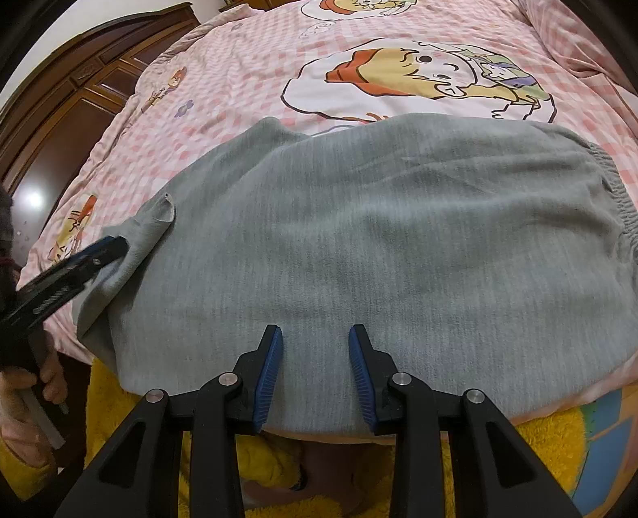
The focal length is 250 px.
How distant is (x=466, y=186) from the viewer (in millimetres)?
113

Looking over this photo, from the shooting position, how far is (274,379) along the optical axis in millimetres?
95

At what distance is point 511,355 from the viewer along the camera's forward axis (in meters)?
0.078

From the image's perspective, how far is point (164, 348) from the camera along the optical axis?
0.474 ft

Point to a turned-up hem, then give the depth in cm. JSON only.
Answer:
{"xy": [161, 217], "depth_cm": 18.1}

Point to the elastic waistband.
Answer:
(617,198)

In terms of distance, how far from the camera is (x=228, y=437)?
5.2 centimetres

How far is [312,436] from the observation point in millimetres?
108

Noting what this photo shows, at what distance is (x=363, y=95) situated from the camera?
0.657ft

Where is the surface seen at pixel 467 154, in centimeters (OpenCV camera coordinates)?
(8.4, -6.0, 11.5)

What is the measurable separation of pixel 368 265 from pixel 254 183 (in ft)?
0.329

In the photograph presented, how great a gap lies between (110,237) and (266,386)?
0.197 metres

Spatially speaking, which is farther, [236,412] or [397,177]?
[397,177]

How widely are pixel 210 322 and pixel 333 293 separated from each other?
0.078m

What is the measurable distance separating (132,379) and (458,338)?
0.230 m

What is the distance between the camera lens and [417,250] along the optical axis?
0.114 meters

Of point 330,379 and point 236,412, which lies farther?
point 330,379

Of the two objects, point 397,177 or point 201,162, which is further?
point 201,162

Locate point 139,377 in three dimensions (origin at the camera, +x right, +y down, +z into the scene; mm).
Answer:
(-142, 92, 143)

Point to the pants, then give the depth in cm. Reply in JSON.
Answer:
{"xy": [398, 219], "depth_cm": 12.2}
